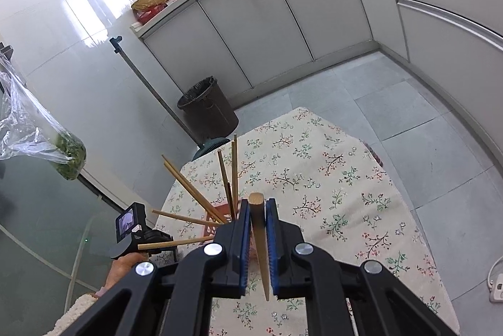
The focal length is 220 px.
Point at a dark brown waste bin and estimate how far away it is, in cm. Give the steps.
Position in the image: (212, 118)
Edge pixels: (190, 123), (227, 100)
Size in pixels = √((227 - 190)² + (123 - 100)²) = 44 px
Real size ≈ 24.1 cm
Distance = focal length · real size / size in pixels = 220 · 24.1 / 44 = 120.5 cm
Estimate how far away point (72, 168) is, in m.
0.340
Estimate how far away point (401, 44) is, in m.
0.772
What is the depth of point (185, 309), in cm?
5.0
